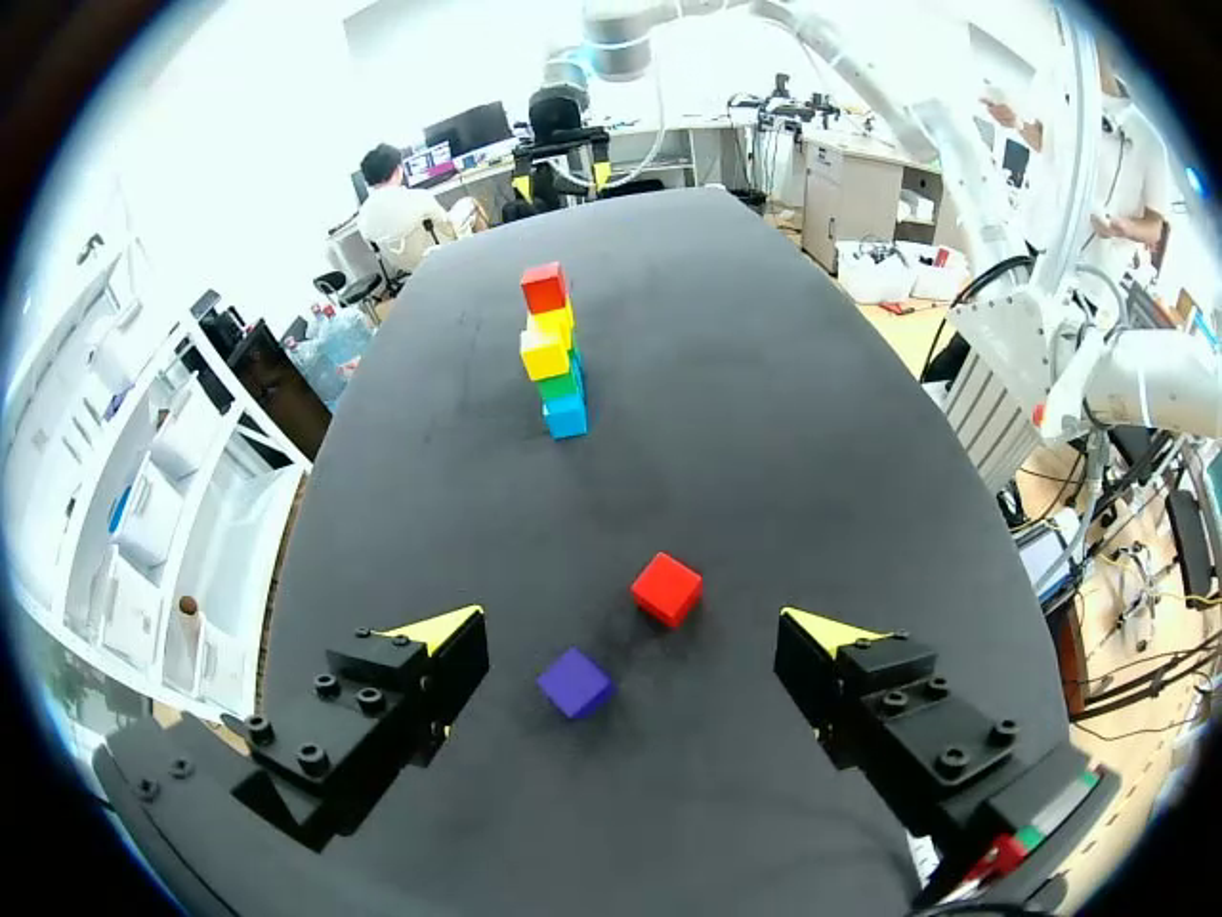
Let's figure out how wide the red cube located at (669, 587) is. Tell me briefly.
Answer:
1.4 in or so.
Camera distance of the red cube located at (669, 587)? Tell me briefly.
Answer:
8.8 in from the camera.
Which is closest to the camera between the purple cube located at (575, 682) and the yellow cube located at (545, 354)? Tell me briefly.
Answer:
The purple cube is closer.
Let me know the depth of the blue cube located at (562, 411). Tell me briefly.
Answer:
It's roughly 12.5 in from the lens.
